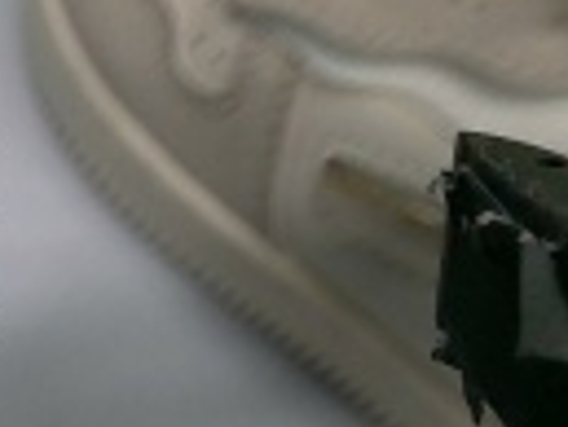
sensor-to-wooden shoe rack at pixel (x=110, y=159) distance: wooden shoe rack not visible
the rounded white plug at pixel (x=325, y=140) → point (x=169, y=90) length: not in view
